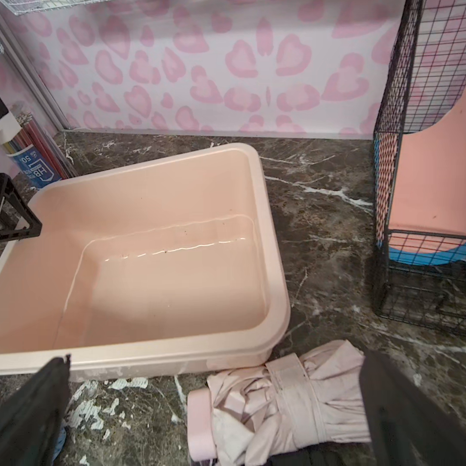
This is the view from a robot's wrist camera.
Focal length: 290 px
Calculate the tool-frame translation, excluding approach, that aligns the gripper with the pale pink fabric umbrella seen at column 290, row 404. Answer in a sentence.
In the gripper's own frame, pointing the fingers straight at the pale pink fabric umbrella seen at column 290, row 404 calls for a shift of 0.072 m to the right and 0.161 m down.
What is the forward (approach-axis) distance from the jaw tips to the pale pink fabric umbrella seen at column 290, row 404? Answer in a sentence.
Along the tool axis, the pale pink fabric umbrella seen at column 290, row 404 sits beyond the tool tip by 0.090 m.
